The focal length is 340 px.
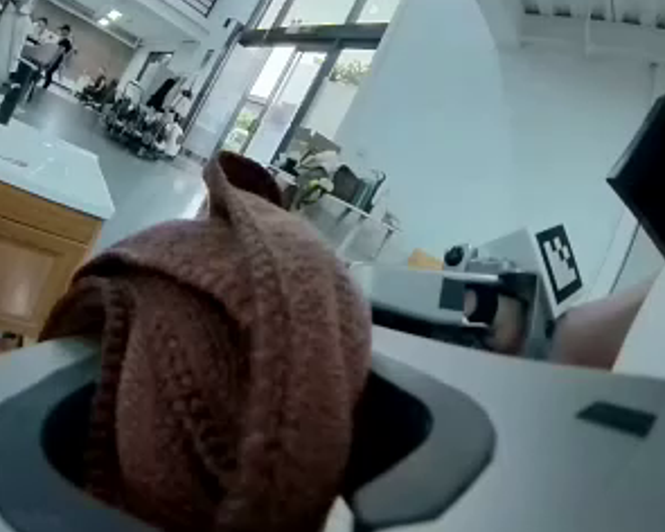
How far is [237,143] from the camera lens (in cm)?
422.8

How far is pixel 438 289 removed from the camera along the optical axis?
21.6 cm

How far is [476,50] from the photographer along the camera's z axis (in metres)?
2.284

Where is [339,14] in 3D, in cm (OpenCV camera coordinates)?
(25.7, -302.8, 350.7)

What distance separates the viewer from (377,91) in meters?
2.785

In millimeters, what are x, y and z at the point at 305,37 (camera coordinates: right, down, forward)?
(-206, -2860, 3689)

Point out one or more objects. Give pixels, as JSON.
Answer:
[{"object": "bunched brown cloth", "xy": [235, 395]}]

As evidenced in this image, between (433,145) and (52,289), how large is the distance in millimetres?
2466

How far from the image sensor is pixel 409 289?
0.700 feet

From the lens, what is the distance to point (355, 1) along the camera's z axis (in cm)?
336.3

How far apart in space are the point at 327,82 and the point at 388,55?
1.001m

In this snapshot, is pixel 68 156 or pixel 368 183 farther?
pixel 368 183

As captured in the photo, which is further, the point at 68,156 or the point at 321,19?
the point at 321,19

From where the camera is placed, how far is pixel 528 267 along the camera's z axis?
0.757ft

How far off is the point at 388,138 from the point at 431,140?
1.214ft

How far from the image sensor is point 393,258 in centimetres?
244.9

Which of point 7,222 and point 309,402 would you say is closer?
point 309,402

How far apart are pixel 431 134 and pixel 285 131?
1930 mm
